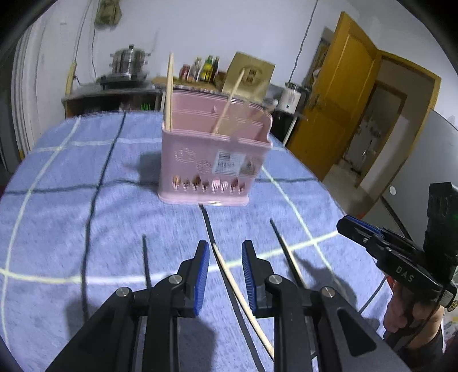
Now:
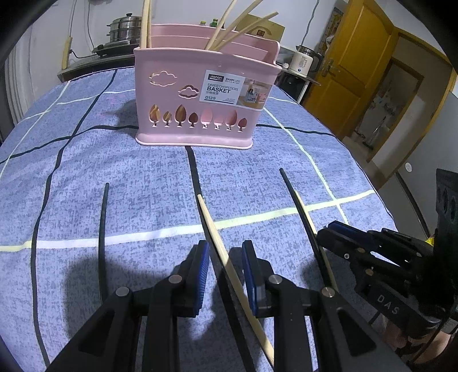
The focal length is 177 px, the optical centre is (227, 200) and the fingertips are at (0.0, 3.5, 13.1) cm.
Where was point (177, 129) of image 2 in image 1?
[193, 192]
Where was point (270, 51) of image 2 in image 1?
[264, 124]
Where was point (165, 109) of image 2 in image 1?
[185, 177]
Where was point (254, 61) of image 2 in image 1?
[253, 144]
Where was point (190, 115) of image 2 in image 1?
[203, 182]
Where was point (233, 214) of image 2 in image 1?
[237, 257]
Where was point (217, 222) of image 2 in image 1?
[227, 263]
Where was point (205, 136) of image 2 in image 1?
[213, 196]
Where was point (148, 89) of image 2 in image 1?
[173, 162]
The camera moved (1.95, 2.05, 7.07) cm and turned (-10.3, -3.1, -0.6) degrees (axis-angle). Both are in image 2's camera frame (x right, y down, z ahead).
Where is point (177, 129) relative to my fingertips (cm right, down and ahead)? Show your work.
In image 1: (193, 192)
Lens distortion: too large to triangulate
Depth ≈ 17.7 cm
Right of the camera ≈ -5.4 cm
Down from the camera ≈ -7.8 cm
From the fingertips = (right, down, depth) - fingertips = (-5.4, -7.8, 17.7) - (0.0, 3.5, 13.1) = (-5.4, -11.3, 4.6) cm
Would closing now pinch that exact spot? no
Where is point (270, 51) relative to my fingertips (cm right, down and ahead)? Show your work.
In image 1: (264, 124)
Lens distortion: too large to triangulate
Depth ≈ 14.5 cm
Right of the camera ≈ 5.0 cm
Down from the camera ≈ -17.2 cm
From the fingertips = (right, down, depth) - fingertips = (5.0, -17.2, 14.5) - (0.0, 3.5, 13.1) = (5.0, -20.7, 1.4) cm
Would closing now pinch that exact spot? no
